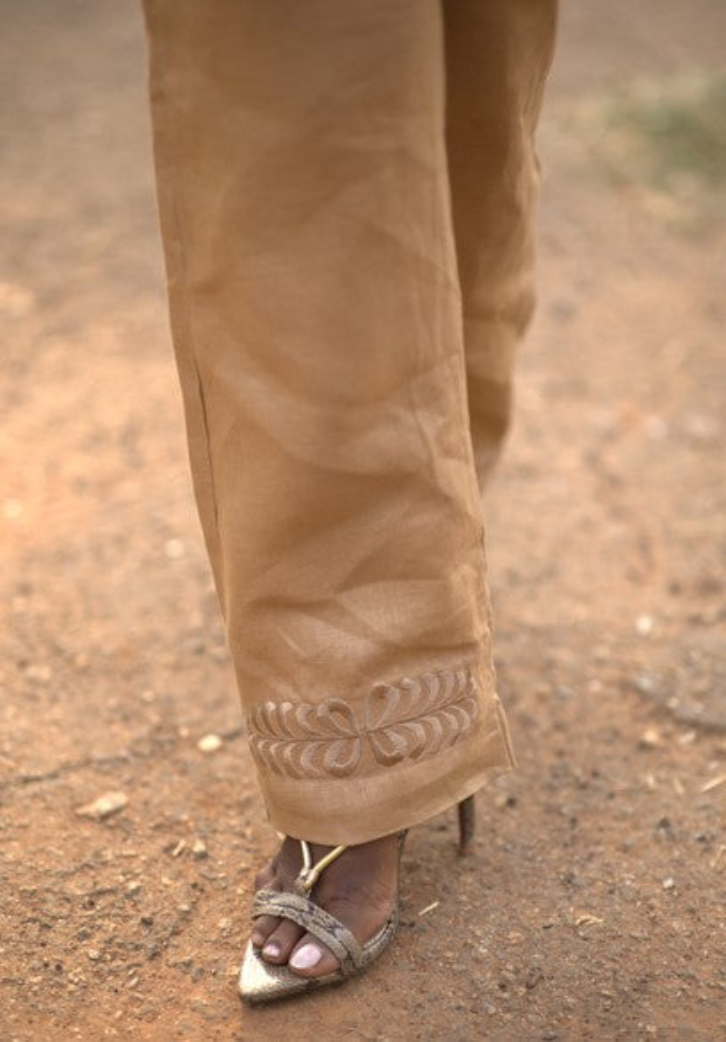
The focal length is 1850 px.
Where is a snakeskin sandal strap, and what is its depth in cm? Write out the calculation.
Pixel: (314, 925)
Edges: (258, 891), (365, 961)
Apparent size = sqrt((365 - 258)^2 + (961 - 891)^2) = 128 px
Physical size ≈ 8.8 cm
Depth = focal length * physical size / apparent size = 1850 * 8.8 / 128 = 127.2 cm
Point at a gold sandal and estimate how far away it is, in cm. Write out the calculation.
Pixel: (322, 927)
Edges: (239, 989), (472, 811)
Apparent size = sqrt((472 - 239)^2 + (989 - 811)^2) = 293 px
Physical size ≈ 20.2 cm
Depth = focal length * physical size / apparent size = 1850 * 20.2 / 293 = 127.5 cm
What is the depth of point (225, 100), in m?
1.14
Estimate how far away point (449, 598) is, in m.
1.24
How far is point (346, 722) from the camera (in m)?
1.24
